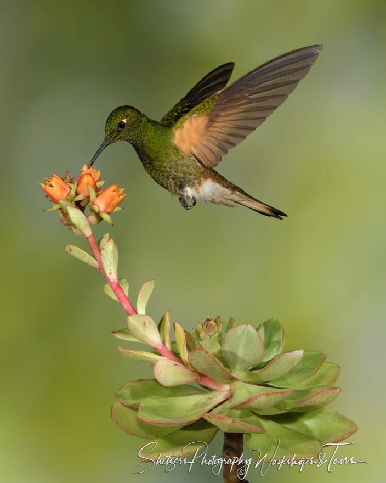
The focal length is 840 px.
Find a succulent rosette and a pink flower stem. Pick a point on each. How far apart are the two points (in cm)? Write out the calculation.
Succulent rosette: pixel (226, 388), depth: about 37.4 cm
Pink flower stem: pixel (134, 312), depth: about 37.2 cm
Difference in the image plane: about 5.3 cm
Depth difference = 37.4 - 37.2 = 0.2 cm
Straight-line distance = sqrt(difference in the image plane^2 + depth difference^2) = sqrt(5.3^2 + 0.2^2) = 5.3 cm
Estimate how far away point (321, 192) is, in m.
0.583
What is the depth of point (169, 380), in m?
0.360
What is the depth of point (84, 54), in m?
0.589
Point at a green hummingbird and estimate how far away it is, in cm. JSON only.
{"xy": [209, 129], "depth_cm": 45.3}
